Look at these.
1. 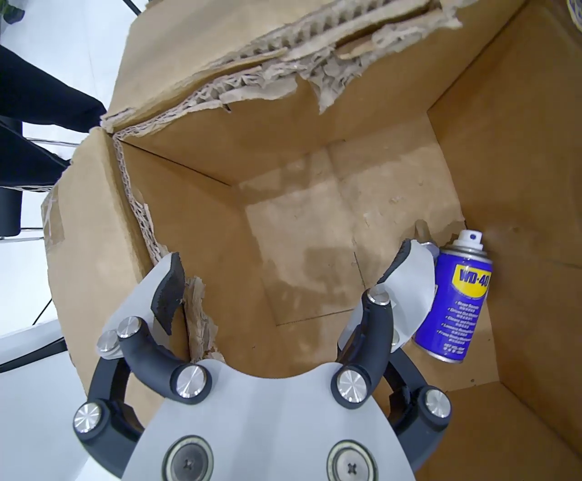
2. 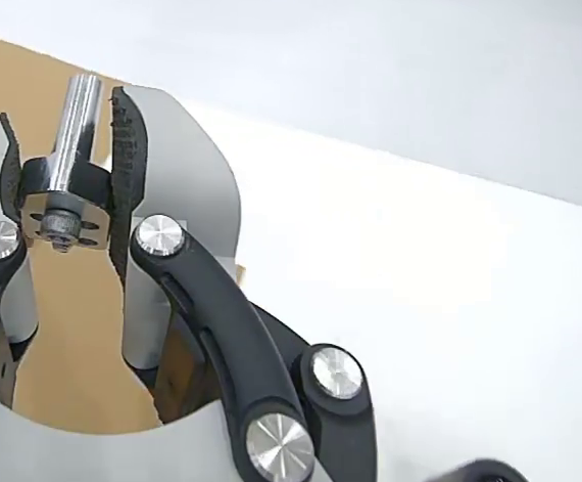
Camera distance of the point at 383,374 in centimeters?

about 47.4 cm

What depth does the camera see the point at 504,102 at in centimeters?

about 174.1 cm

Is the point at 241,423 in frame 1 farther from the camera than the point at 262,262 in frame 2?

no

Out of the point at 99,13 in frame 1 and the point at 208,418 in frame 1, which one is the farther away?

the point at 99,13 in frame 1

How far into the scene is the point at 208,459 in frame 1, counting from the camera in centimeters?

about 5.8 cm

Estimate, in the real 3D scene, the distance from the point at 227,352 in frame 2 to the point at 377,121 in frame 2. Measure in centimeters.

about 157.1 cm

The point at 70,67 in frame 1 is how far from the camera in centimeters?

about 116.9 cm

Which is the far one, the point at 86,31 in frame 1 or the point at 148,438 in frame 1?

the point at 86,31 in frame 1

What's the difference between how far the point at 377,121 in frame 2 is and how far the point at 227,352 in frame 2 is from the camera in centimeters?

about 150.6 cm

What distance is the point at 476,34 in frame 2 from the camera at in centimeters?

about 193.8 cm

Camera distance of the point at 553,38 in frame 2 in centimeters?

about 199.8 cm

